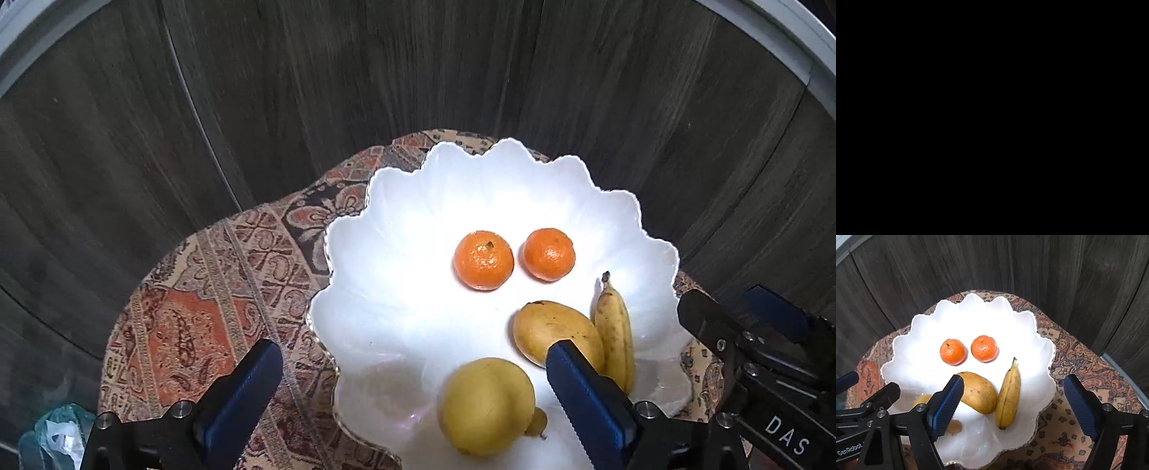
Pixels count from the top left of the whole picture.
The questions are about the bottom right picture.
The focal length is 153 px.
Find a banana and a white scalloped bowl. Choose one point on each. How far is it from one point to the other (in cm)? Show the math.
Banana: at (1009, 396), depth ≈ 18.9 cm
White scalloped bowl: at (1031, 334), depth ≈ 23.3 cm
Offset in the image plane ≈ 8.7 cm
Depth offset = 23.3 - 18.9 = 4.4 cm
Total distance = sqrt(offset in the image plane^2 + depth offset^2) = sqrt(8.7^2 + 4.4^2) = 9.7 cm
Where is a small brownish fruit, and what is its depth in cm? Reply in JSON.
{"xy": [954, 426], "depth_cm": 18.2}
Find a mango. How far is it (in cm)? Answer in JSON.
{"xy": [978, 393], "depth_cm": 19.2}
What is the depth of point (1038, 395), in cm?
18.0
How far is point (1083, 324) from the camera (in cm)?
32.4
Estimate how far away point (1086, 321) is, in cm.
31.3
